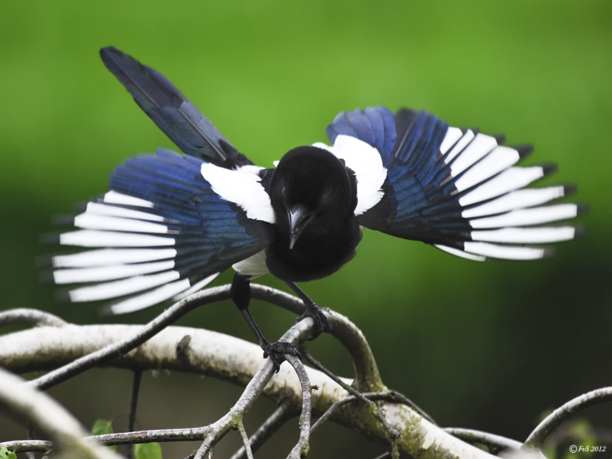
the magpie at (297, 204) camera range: 767 mm
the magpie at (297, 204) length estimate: 440 mm
